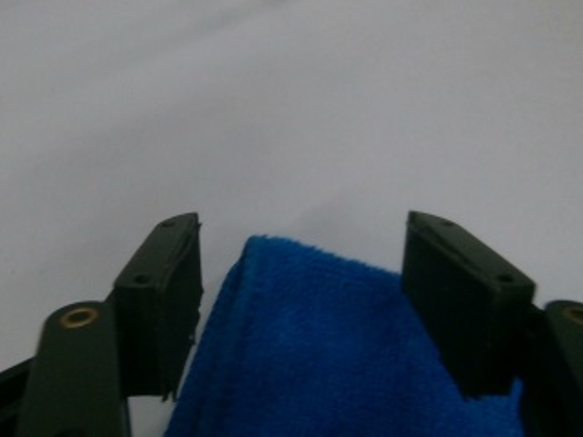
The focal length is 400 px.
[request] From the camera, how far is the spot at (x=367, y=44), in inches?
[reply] 7.3
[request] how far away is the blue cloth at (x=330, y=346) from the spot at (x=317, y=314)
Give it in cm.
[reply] 0.9
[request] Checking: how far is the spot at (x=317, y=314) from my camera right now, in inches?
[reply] 4.1
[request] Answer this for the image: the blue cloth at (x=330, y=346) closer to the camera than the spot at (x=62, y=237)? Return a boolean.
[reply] True
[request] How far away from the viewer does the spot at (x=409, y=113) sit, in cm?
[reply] 17.0
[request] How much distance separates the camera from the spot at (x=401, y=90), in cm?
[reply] 17.6
